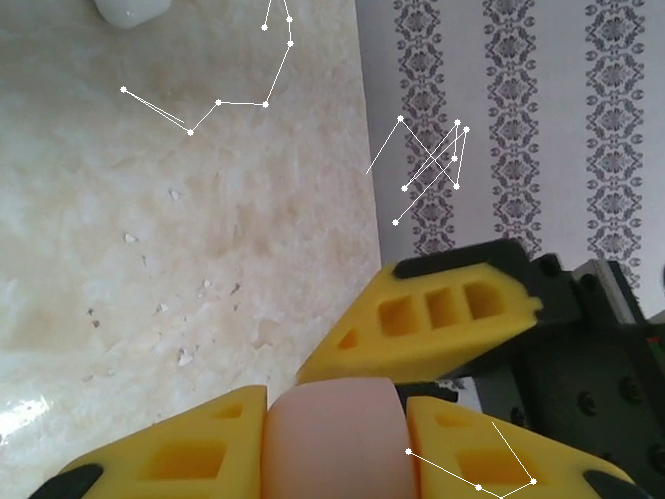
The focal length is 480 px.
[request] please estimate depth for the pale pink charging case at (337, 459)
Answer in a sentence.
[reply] That's 7.4cm.
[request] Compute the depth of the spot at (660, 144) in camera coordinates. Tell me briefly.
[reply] Approximately 64.1cm.
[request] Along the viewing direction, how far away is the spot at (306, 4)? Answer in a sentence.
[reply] It's 53.5cm away.
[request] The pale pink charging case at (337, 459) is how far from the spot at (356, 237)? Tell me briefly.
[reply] approx 59.5cm
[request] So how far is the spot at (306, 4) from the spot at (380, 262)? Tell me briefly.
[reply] approx 38.5cm
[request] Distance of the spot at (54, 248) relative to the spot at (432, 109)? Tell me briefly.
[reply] About 62.1cm.
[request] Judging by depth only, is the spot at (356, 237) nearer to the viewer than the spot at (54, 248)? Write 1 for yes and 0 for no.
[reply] 0
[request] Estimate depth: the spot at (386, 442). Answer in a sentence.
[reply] Its depth is about 7.6cm.
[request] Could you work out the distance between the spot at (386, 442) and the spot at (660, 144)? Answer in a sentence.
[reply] They're about 73.7cm apart.
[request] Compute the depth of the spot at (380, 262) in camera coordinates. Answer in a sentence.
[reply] The depth is 75.7cm.
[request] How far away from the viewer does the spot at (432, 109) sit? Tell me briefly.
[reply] Close to 74.8cm.
